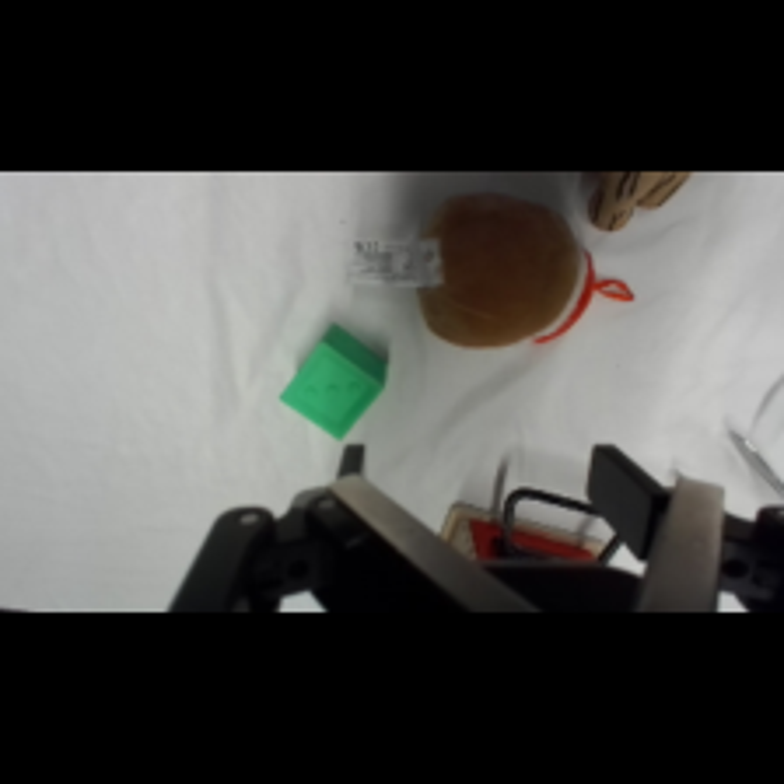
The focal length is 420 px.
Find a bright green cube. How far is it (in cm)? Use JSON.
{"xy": [341, 379], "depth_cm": 30.1}
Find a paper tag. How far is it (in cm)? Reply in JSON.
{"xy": [407, 264], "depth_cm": 25.0}
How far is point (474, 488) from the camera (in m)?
0.384
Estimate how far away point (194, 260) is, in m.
0.321
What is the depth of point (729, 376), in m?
0.342
